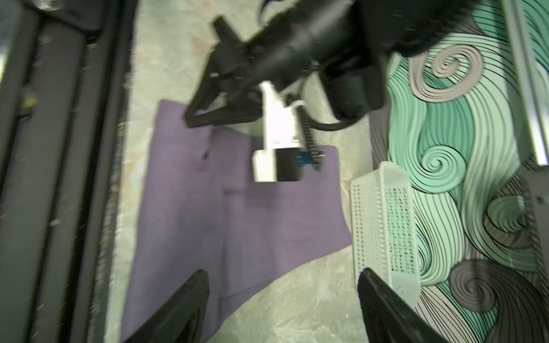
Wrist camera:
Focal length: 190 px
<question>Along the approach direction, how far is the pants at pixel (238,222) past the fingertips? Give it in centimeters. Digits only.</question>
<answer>17.1</answer>
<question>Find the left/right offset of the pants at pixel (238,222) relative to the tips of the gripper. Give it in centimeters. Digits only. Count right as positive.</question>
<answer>-6.2</answer>
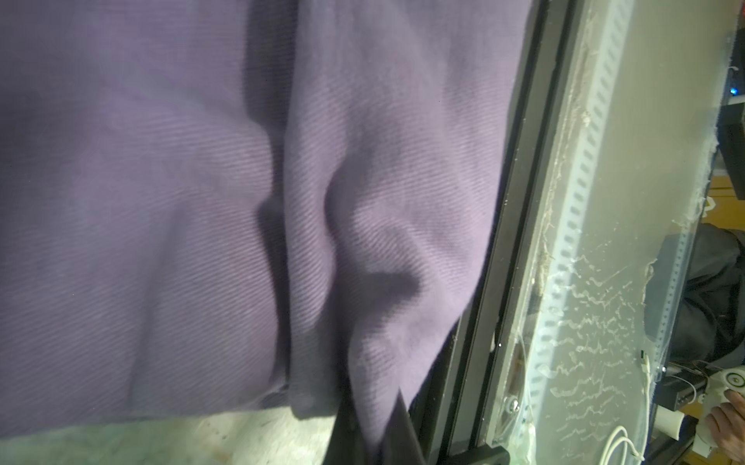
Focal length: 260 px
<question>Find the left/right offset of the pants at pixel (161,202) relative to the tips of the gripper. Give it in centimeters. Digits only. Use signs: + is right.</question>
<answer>-5.6</answer>
